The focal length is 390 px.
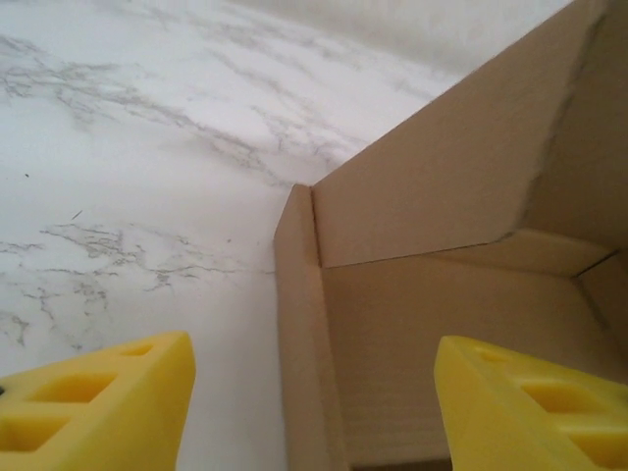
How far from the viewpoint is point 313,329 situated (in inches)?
6.45

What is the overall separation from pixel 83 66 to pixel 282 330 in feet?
0.802

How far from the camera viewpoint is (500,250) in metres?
0.282

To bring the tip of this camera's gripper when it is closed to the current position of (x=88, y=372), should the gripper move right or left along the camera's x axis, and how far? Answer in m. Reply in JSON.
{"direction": "left", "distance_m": 0.043}

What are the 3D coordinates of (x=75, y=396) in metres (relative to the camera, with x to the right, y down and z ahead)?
(-0.045, 0.031, 0.072)

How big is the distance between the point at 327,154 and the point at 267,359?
18.3 centimetres

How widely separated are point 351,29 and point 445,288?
386mm

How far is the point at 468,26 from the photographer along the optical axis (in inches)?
20.23

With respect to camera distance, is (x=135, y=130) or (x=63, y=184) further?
(x=135, y=130)

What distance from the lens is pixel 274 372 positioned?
19.5cm

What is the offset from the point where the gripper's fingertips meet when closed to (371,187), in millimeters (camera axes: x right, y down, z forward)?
(22, -47, 52)

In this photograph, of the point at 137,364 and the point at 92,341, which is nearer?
the point at 137,364

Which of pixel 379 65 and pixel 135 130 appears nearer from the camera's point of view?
pixel 135 130

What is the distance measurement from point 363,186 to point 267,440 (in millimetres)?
122

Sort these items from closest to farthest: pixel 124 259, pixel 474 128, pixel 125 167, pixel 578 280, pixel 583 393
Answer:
1. pixel 583 393
2. pixel 474 128
3. pixel 124 259
4. pixel 125 167
5. pixel 578 280

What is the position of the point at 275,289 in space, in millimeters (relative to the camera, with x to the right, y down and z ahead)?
(-22, 33, 224)

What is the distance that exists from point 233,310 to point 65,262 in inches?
3.42

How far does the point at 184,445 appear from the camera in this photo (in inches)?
6.37

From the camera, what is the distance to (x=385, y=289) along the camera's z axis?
9.50 inches

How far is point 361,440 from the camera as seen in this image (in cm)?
18.5

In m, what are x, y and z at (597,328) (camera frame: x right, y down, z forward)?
(0.224, 0.074, 0.299)

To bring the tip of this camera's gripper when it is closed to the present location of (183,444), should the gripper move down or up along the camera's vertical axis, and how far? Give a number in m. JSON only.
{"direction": "down", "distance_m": 0.060}

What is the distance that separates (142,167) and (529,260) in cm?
28.7

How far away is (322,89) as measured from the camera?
381mm

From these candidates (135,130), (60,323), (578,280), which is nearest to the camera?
(60,323)

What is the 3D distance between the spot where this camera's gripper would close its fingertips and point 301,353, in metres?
0.080

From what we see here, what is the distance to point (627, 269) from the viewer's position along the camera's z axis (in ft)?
0.965
